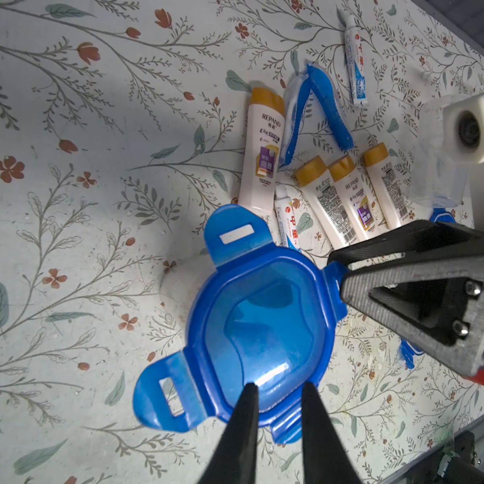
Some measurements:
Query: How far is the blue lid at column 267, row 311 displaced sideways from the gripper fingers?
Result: 0.004 m to the left
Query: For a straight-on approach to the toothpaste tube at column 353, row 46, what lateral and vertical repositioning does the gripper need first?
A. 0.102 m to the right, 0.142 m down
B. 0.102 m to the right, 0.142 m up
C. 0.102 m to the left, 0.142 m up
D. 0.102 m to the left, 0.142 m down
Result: B
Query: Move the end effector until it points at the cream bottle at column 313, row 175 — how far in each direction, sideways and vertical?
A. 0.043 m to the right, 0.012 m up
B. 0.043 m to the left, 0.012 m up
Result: A
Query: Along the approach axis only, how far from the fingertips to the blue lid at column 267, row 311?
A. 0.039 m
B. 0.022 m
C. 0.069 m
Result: A
